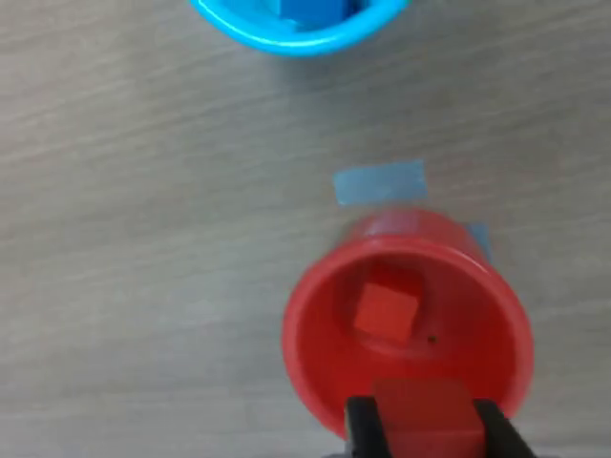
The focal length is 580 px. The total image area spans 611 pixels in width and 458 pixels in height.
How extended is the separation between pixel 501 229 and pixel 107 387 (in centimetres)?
24.5

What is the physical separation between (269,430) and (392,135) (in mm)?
185

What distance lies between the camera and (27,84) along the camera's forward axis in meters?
0.305

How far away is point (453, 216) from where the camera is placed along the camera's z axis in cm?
28.2

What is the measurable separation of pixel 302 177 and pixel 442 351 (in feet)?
0.372

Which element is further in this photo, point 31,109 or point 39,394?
point 39,394

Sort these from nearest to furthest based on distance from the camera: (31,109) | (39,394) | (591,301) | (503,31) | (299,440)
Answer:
(503,31) → (591,301) → (31,109) → (299,440) → (39,394)

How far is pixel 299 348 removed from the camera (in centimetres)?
23.7

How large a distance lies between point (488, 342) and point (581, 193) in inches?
3.15

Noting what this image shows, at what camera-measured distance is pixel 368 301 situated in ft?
0.864

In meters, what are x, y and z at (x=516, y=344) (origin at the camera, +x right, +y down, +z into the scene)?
(0.077, 0.042, 0.215)

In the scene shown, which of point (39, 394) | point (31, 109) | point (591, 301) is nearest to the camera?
point (591, 301)

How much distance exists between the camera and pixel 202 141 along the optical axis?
296 millimetres

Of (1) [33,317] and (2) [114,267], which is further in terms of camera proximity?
(1) [33,317]

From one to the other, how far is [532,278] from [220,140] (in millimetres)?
167

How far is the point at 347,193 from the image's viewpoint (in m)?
0.289

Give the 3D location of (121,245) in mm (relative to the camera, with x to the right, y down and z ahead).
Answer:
(-101, 8, 323)

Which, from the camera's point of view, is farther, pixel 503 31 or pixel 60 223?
pixel 60 223

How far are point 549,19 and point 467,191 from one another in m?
0.080

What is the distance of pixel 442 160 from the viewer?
0.901 feet

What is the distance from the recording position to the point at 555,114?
0.850ft

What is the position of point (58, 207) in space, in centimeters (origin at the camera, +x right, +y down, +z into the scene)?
(-13.5, -1.3, 32.4)

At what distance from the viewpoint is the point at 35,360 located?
0.360m
